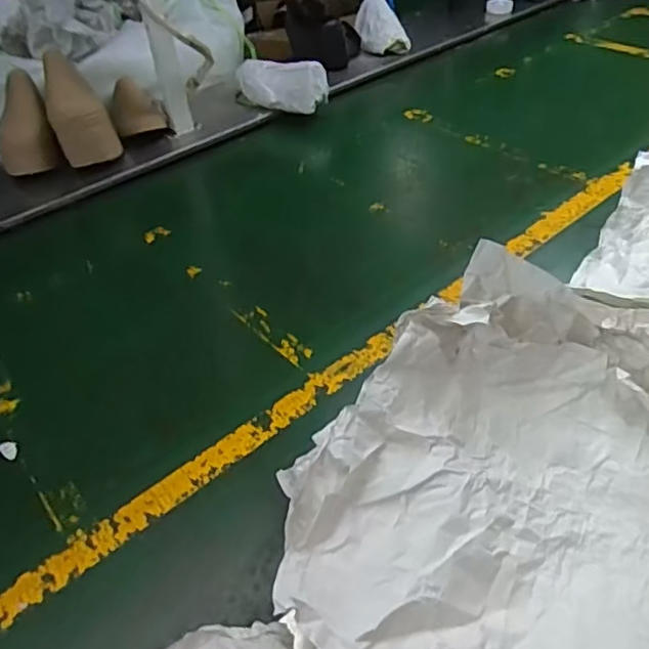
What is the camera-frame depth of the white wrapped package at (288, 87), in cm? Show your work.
Edges: (238, 84), (329, 87)
True size across the view ≈ 18.2 cm
Apparent size = √((329 − 238)² + (87 − 84)²) = 91 px
Focal length ≈ 590 px
Distance = focal length × true size ÷ apparent size = 590 × 18.2 ÷ 91 = 118.0 cm
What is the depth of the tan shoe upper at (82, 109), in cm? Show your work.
Edges: (48, 51), (99, 164)
True size across the view ≈ 22.1 cm
Apparent size = √((99 − 48)² + (164 − 51)²) = 124 px
Distance = focal length × true size ÷ apparent size = 590 × 22.1 ÷ 124 = 105.2 cm
